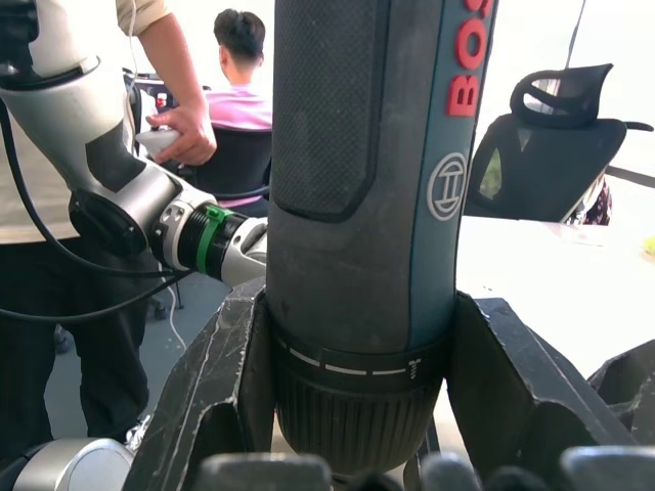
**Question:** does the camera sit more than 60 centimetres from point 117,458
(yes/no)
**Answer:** No

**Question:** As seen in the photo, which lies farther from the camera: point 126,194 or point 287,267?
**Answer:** Point 126,194

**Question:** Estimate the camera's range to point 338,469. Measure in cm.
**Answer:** 8.4 centimetres

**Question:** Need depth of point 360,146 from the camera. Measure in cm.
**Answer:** 6.2 centimetres

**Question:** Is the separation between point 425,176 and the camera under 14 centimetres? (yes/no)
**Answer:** Yes

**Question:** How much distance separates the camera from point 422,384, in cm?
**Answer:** 7.8 centimetres

